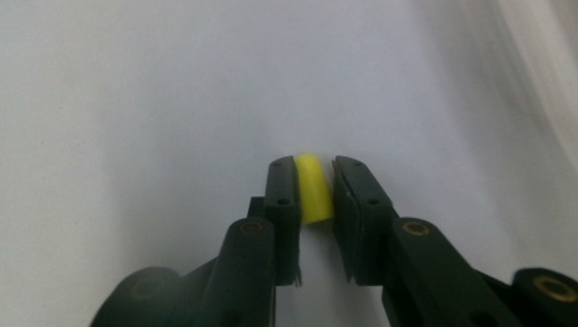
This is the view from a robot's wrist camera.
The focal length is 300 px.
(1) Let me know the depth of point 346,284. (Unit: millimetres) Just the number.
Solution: 107
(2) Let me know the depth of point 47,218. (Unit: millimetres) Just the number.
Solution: 116
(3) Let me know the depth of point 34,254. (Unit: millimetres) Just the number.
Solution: 114
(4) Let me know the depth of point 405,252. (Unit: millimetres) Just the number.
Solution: 61
